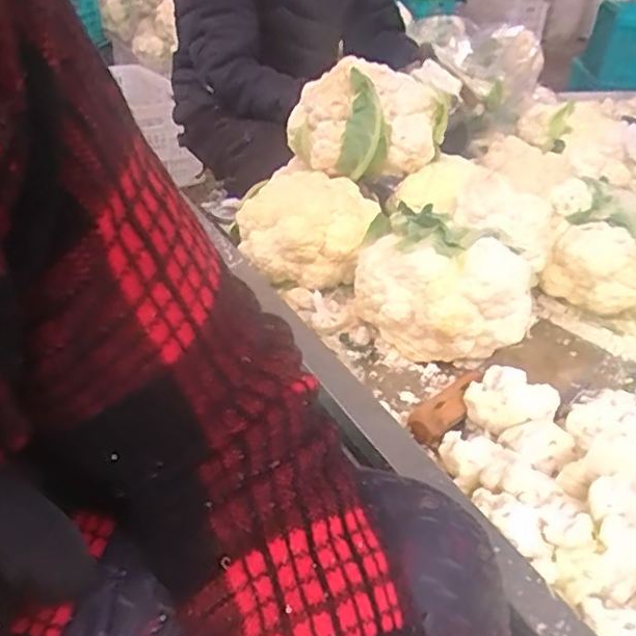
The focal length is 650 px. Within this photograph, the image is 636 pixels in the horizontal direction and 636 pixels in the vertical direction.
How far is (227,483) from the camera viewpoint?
302mm

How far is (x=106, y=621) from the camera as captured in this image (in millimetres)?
349

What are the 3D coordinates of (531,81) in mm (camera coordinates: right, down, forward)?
(546, -604, 1656)

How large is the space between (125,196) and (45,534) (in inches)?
5.39

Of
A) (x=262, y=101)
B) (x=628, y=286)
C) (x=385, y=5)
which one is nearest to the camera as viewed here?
(x=628, y=286)

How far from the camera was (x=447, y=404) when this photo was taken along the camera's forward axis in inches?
22.87

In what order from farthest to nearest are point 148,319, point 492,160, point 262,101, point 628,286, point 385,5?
point 385,5 → point 262,101 → point 492,160 → point 628,286 → point 148,319

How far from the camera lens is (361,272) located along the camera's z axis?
651 mm

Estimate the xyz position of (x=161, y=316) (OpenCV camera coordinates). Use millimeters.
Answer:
(-60, -1, 249)

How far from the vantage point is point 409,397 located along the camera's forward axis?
0.628 meters

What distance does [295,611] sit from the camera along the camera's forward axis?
266 millimetres

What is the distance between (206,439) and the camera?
0.294 meters

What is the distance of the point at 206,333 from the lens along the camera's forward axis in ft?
0.891

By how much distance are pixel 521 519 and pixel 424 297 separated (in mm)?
224

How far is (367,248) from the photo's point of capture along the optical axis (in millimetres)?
655

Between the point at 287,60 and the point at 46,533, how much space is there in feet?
3.278

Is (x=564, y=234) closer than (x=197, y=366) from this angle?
No

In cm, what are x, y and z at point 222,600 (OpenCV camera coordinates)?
(-4.1, 12.3, 28.1)

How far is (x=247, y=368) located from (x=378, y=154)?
0.524 meters

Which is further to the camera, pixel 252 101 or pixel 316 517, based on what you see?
pixel 252 101

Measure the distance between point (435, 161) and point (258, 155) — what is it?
14.76 inches

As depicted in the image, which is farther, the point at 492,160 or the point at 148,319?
the point at 492,160

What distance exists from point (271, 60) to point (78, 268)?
3.215ft
